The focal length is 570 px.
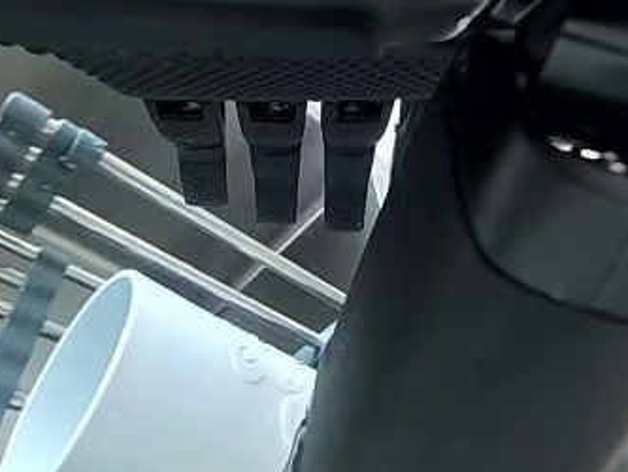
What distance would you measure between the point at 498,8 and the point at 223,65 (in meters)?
0.038

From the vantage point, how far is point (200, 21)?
5.6 centimetres

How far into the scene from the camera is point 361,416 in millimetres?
75

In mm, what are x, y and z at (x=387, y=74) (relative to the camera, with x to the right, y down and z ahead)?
(10, -22, 78)

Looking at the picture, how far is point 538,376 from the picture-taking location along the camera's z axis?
6.2 cm

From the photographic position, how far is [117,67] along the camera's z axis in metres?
0.079

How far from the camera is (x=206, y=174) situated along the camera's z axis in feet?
0.546

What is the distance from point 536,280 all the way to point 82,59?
2.41 inches

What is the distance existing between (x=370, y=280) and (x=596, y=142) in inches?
1.17

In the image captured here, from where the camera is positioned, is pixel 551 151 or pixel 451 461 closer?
pixel 551 151

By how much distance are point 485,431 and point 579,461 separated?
12 millimetres

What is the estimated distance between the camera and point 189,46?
0.202 feet

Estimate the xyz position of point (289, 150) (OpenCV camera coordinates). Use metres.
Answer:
(-0.008, -0.025, 0.165)

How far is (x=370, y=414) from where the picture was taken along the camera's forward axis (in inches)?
2.90

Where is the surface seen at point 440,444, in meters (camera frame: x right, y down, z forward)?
(0.015, 0.025, 0.071)

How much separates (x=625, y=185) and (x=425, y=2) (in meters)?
0.025

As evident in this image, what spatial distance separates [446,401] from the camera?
0.067 meters

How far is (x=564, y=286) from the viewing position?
0.182 ft

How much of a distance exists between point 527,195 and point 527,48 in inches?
0.63
